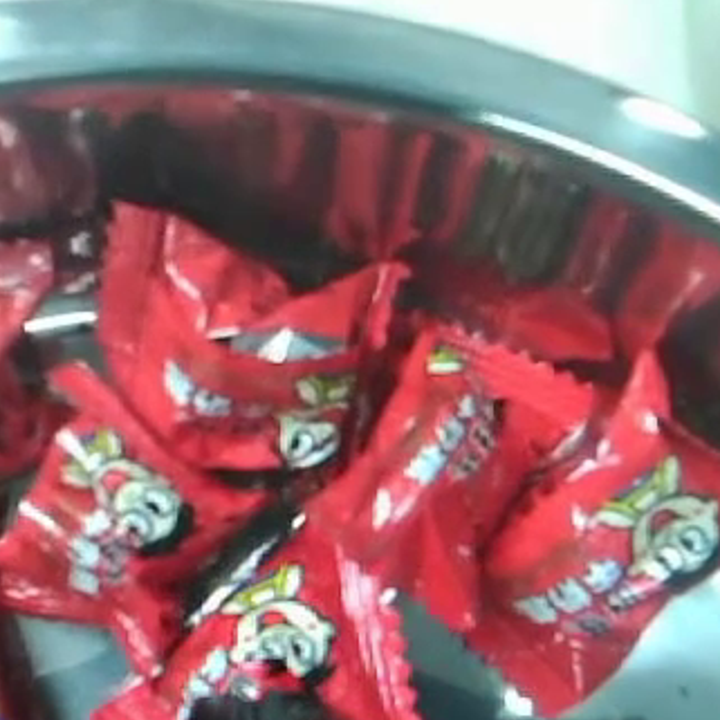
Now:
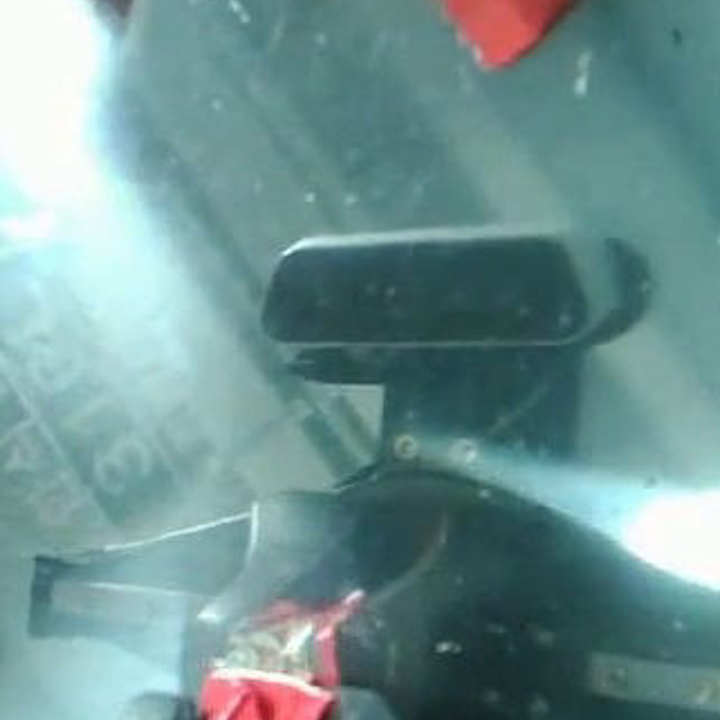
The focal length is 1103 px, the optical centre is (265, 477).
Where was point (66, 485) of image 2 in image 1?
out of view
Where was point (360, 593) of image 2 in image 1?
out of view
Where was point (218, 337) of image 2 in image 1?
out of view
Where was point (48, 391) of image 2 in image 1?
out of view
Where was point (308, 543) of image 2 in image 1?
out of view
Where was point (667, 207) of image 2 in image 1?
out of view
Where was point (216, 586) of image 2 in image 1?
out of view
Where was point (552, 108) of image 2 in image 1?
out of view
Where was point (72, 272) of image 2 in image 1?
out of view
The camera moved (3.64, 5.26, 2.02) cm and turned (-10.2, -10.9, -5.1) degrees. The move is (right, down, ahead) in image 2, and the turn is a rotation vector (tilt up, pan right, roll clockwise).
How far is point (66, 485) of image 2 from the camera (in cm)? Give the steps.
Same point in image 1: out of view, so can't triangulate
Depth by eye ≈ 13.2 cm
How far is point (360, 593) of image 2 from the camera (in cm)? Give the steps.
Same point in image 1: out of view, so can't triangulate
Depth by eye ≈ 12.5 cm
